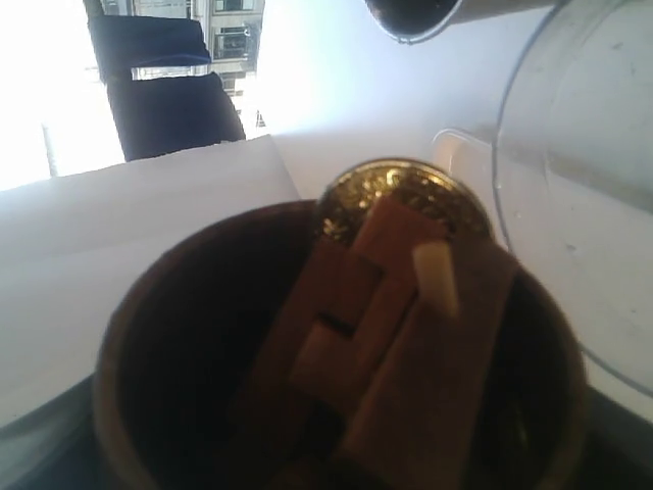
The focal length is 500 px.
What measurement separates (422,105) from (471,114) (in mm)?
58

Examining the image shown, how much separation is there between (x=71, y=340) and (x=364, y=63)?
0.42 metres

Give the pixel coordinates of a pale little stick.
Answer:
(436,277)

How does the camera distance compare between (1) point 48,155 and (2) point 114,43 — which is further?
(1) point 48,155

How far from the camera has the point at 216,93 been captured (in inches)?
54.08

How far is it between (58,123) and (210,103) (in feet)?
6.86

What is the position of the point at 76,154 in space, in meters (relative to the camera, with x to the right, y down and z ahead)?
(-1.530, -0.418, 3.106)

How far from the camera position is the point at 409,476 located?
2.42 inches

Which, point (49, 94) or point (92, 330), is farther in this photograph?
point (49, 94)

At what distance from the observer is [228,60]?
3267mm

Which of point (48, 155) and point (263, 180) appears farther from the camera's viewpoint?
point (48, 155)

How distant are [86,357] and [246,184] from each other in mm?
290

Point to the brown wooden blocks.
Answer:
[388,337]

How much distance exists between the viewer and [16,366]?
0.53 m

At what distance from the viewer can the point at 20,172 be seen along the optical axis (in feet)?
9.84

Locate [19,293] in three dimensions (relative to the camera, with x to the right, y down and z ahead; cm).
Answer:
(-34.0, 7.8, 56.4)

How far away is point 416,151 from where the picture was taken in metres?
0.43

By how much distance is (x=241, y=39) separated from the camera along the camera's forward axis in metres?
3.25

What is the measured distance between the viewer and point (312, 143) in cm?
61.8

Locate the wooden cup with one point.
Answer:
(188, 346)
